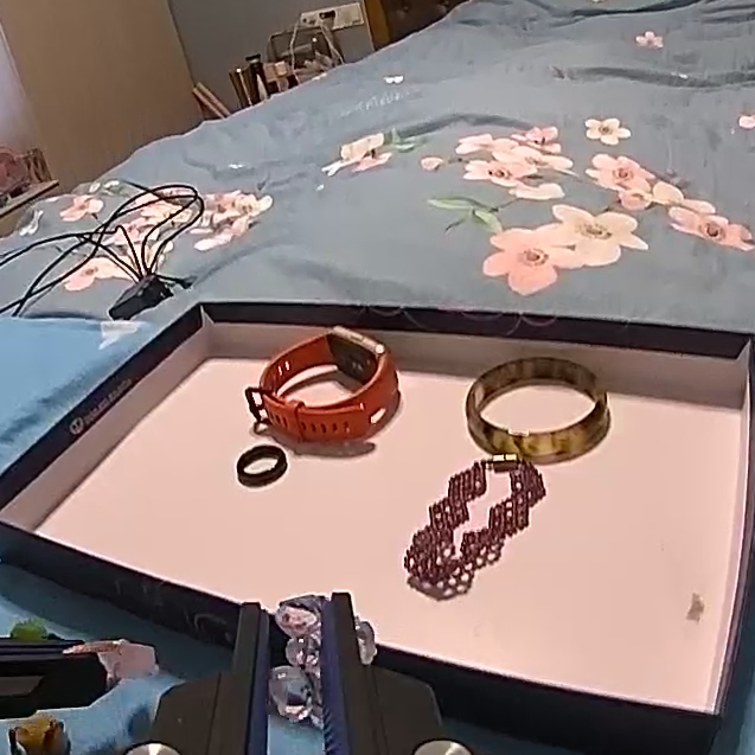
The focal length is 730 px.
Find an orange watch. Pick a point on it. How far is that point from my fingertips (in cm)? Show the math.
Where the fingertips would meet: pixel (294, 646), depth: about 12.9 cm
Orange watch: pixel (340, 349), depth: about 35.2 cm
Forward = object depth - fingertip depth = 35.2 - 12.9 = 22.3 cm
Right of the fingertips: about 2.4 cm
Down from the fingertips: about -8.3 cm
Distance = sqrt(forward^2 + right^2 + down^2) = sqrt(22.3^2 + 2.4^2 + (-8.3)^2) = 23.9 cm
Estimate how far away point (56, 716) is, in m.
0.235
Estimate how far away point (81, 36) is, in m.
2.342
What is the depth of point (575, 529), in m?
0.244
